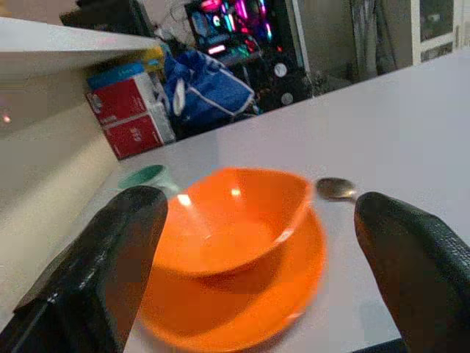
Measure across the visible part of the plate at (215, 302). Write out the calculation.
True size: about 16.5 cm
Edges: (146, 327), (324, 263)
Apparent size = sqrt((324 - 146)^2 + (327 - 263)^2) = 189 px
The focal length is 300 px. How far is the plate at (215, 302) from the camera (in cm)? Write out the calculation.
Distance = focal length * true size / apparent size = 300 * 16.5 / 189 = 26.2 cm
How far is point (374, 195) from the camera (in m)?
0.096
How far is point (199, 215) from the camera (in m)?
0.344
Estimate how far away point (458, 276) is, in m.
0.059
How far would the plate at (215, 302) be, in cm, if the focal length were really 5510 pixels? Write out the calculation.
Distance = focal length * true size / apparent size = 5510 * 16.5 / 189 = 481.0 cm
